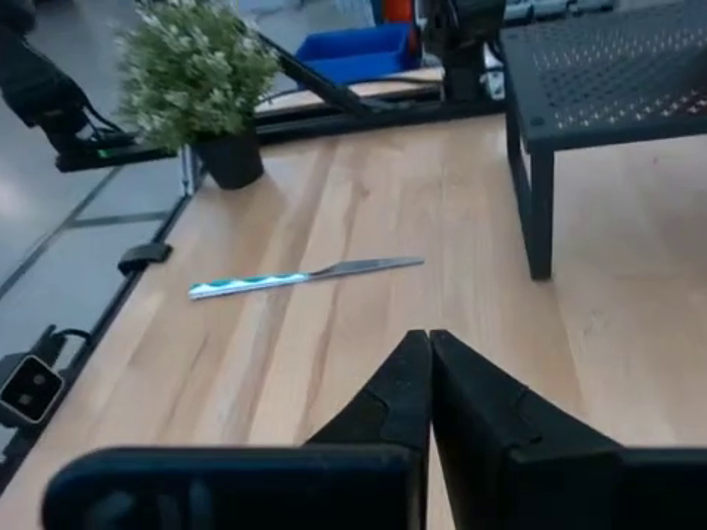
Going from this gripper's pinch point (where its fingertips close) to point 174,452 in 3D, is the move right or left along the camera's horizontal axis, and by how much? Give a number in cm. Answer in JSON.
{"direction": "left", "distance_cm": 3.0}

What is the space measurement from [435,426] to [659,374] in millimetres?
294

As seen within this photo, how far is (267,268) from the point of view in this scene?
489 mm

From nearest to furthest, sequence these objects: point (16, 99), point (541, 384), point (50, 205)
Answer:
point (541, 384)
point (16, 99)
point (50, 205)

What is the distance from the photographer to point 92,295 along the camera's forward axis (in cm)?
196.8

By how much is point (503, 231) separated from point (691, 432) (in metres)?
0.23

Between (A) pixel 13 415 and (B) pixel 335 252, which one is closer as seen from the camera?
(A) pixel 13 415

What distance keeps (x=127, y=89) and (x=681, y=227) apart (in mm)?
552

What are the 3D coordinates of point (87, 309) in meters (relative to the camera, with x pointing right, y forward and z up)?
(-1.031, 1.899, -0.175)

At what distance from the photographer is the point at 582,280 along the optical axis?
0.38 m

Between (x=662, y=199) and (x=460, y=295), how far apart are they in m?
0.22

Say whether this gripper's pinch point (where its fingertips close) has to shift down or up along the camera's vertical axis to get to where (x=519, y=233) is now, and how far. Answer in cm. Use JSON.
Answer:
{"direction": "up", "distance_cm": 4.9}

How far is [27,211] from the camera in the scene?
2.68 meters

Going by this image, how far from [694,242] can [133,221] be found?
2.39 m

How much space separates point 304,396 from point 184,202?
368 millimetres

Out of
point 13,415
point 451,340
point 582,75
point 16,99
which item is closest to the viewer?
point 451,340

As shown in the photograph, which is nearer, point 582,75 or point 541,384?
point 541,384

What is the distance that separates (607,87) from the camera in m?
0.33

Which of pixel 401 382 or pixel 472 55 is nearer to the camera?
pixel 401 382

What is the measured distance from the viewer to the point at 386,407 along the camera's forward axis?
2.67 inches

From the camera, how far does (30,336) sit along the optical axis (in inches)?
73.09

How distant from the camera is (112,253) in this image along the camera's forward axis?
216.0 centimetres

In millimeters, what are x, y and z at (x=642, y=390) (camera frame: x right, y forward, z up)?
(191, 303, -83)

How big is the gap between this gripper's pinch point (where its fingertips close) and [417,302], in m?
0.30

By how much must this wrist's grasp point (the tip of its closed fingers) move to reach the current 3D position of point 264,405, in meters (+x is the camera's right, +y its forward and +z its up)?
(-0.084, 0.259, -0.089)

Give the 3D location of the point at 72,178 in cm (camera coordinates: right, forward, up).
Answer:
(-164.5, 287.5, 50.6)

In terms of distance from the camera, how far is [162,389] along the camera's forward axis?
15.85 inches
